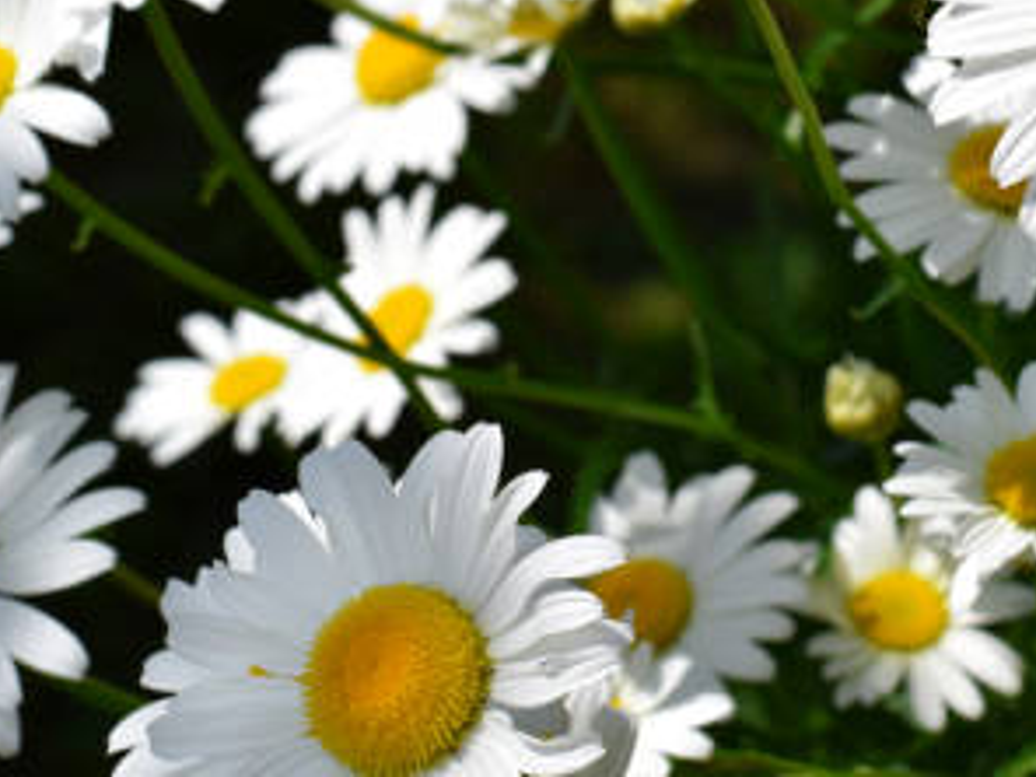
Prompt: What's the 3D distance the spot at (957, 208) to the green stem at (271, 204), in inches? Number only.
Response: 3.0

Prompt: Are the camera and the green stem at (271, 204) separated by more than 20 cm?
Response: yes

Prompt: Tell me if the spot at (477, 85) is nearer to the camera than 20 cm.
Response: no

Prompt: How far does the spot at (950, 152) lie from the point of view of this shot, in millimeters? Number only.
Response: 413

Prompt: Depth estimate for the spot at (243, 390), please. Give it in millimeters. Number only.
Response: 466

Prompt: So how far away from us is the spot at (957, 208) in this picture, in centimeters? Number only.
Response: 40.7

